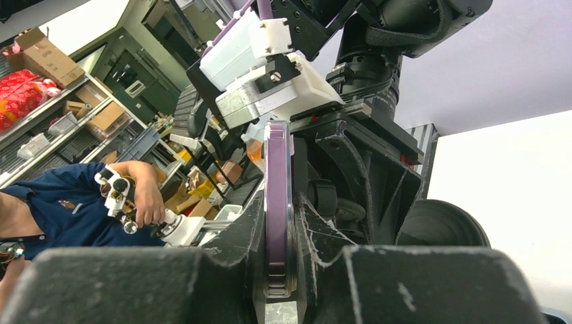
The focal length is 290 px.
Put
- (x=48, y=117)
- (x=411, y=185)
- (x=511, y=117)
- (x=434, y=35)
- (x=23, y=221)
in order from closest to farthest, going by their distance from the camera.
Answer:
(x=434, y=35) < (x=411, y=185) < (x=511, y=117) < (x=23, y=221) < (x=48, y=117)

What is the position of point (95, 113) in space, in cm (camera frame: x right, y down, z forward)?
(-191.6, -49.9, 293.1)

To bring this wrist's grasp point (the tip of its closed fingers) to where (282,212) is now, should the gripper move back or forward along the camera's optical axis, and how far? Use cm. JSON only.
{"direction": "back", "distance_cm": 4.0}

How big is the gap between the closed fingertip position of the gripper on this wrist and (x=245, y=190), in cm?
283.6

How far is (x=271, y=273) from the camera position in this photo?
0.333 feet

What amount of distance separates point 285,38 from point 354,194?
0.113 metres

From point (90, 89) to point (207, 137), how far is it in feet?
4.504

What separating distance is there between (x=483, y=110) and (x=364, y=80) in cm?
53.8

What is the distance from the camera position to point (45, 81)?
2.770m

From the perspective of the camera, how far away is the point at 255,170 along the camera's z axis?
10.285 ft

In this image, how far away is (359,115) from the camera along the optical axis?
0.185 meters

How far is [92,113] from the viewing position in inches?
115.25

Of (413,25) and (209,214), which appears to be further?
(209,214)

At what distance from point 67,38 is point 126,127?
5.111 feet

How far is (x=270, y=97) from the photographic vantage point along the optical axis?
0.174 m

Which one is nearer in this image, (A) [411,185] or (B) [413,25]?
(B) [413,25]

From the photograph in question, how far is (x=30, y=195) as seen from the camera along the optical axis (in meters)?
0.898

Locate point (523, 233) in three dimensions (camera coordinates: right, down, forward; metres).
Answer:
(0.338, 0.100, 0.408)

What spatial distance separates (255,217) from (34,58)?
3582 millimetres

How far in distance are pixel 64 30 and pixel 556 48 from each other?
14.766 ft

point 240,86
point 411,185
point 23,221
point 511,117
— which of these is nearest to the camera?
point 240,86

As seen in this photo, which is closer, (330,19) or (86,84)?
(330,19)

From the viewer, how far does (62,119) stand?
9.154ft

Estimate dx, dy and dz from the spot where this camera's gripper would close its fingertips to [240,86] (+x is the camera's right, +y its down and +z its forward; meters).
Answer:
(-0.024, -0.061, 0.019)

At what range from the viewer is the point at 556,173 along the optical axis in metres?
0.438

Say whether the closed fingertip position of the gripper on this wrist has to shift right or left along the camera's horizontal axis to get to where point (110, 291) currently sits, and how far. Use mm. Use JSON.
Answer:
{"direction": "left", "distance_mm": 17}

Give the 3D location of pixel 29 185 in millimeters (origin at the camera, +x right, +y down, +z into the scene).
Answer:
(-810, 73, 917)
